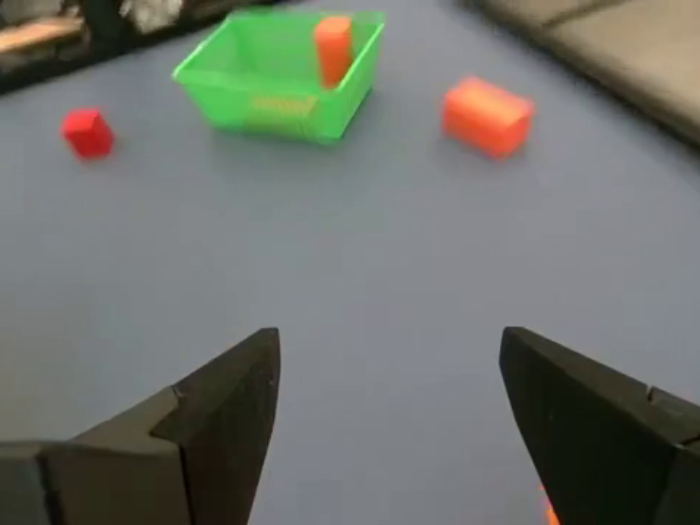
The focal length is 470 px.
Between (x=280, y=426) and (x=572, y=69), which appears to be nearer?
(x=280, y=426)

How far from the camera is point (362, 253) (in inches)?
12.16

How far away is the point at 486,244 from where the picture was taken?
0.301 meters

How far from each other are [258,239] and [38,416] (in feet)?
0.546

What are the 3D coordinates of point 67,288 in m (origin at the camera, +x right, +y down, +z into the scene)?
(-0.195, 0.018, 0.320)

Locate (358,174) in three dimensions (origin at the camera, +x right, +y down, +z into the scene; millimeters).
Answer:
(6, -67, 357)

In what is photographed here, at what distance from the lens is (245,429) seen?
0.260ft

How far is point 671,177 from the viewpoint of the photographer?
319mm

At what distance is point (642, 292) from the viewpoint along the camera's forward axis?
26.6 centimetres

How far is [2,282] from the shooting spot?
332 mm

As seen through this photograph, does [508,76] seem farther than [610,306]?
Yes

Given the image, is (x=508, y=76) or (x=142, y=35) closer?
(x=508, y=76)

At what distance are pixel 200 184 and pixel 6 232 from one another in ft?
0.517

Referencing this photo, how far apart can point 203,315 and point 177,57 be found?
353 millimetres

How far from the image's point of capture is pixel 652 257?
0.281 meters

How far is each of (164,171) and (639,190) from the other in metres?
0.357

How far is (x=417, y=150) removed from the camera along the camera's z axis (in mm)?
366
